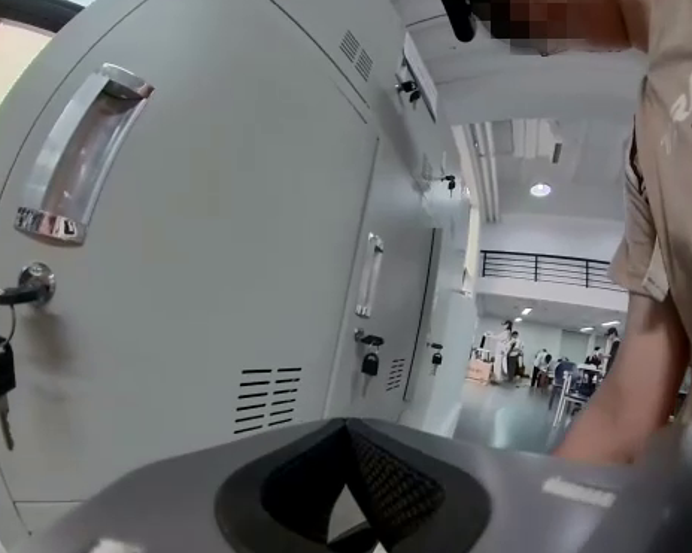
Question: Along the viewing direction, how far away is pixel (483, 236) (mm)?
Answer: It's 6599 mm away.

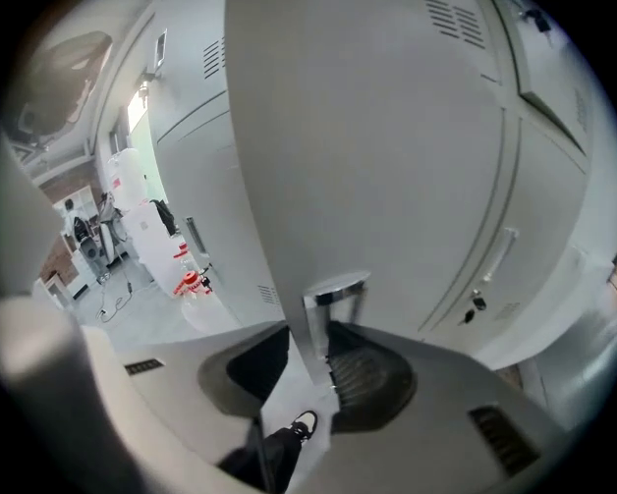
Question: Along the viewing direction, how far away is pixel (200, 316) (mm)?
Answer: It's 566 mm away.

